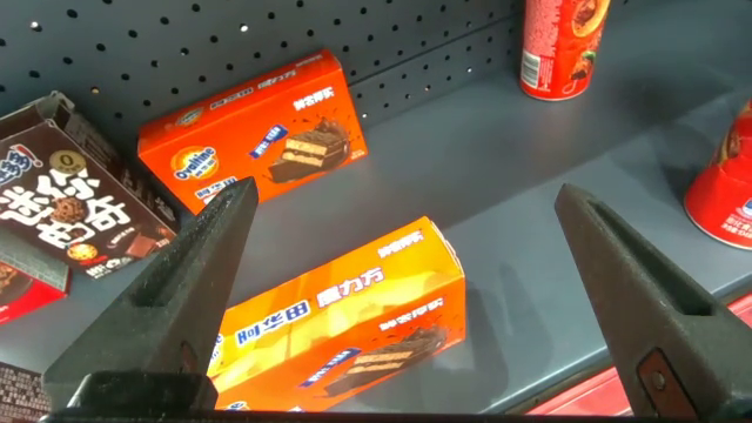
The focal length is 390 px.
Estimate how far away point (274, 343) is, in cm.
17.5
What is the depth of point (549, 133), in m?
0.363
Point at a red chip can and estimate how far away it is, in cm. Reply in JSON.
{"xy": [565, 22], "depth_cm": 32.1}
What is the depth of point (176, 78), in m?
0.315
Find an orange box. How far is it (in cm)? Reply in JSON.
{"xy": [273, 131], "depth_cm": 33.2}
